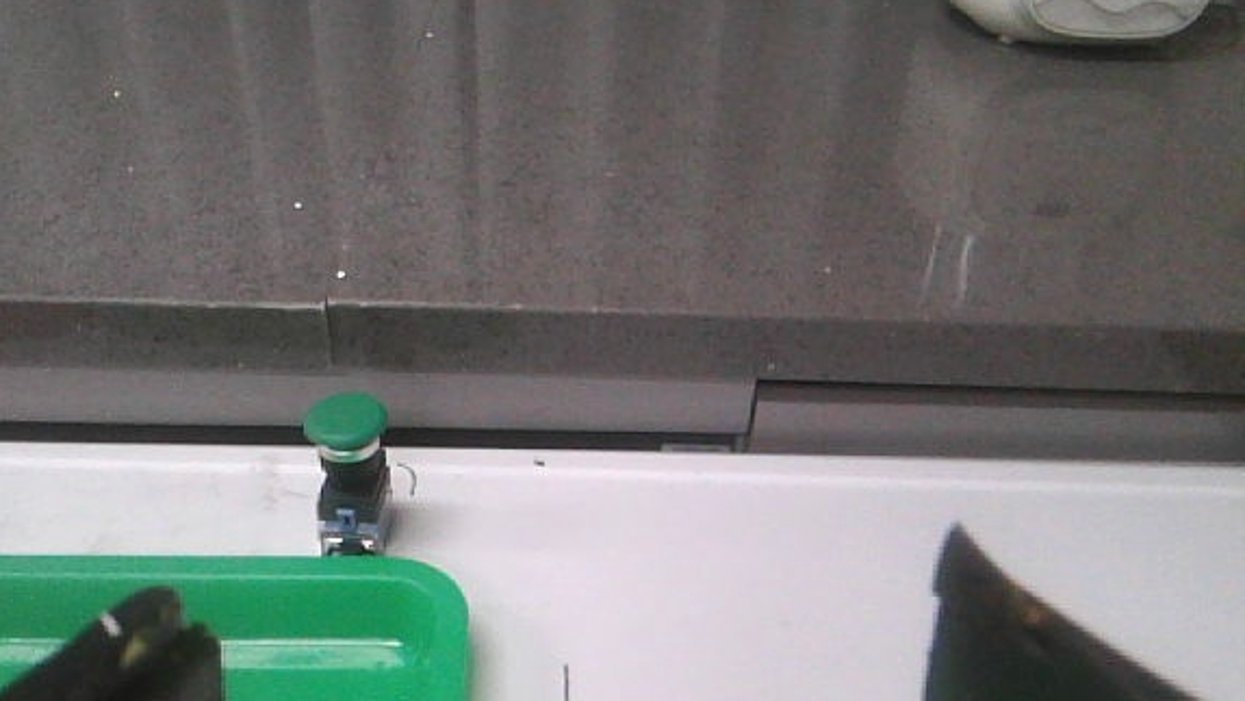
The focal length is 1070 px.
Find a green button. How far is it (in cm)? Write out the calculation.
Position in the image: (345, 419)
Edge pixels: (304, 421), (387, 421)
Span in pixels = 387 − 304 = 83 px
Actual span ≈ 3.7 cm
Distance from the camera = focal length × actual span / span in pixels = 1070 × 3.7 / 83 = 47.7 cm
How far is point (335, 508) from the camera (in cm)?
50.2
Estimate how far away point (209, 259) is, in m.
0.57
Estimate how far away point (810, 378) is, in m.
0.56
